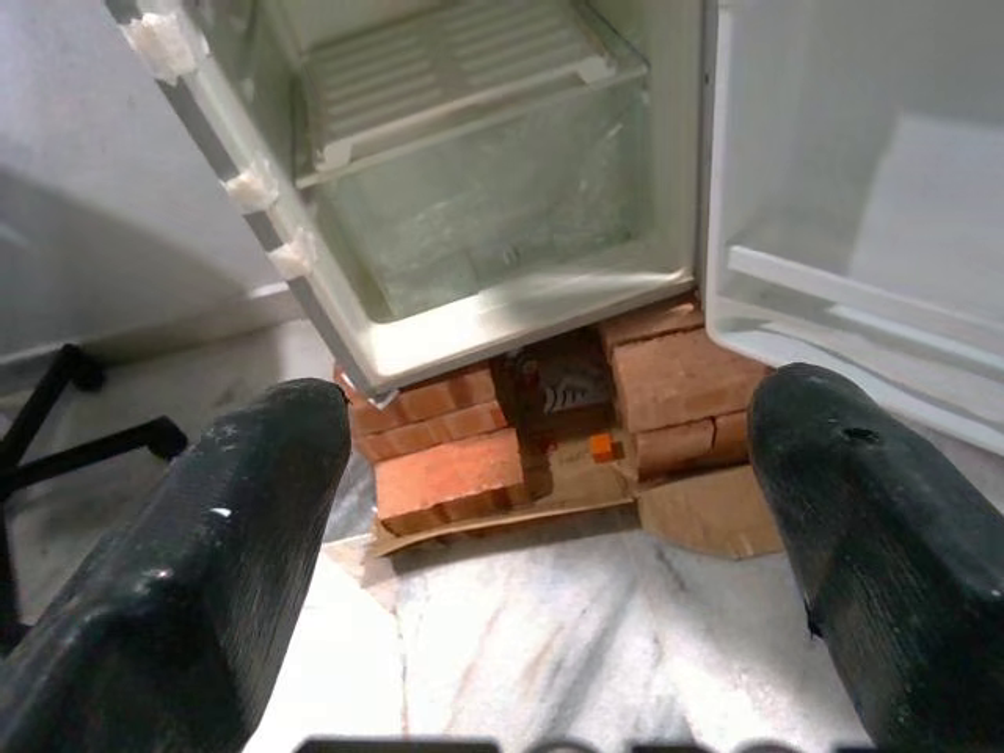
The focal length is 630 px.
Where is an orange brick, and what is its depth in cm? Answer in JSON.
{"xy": [472, 477], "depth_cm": 86.9}
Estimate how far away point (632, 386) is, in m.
0.768
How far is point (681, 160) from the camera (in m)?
0.681
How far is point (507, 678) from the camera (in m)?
0.769
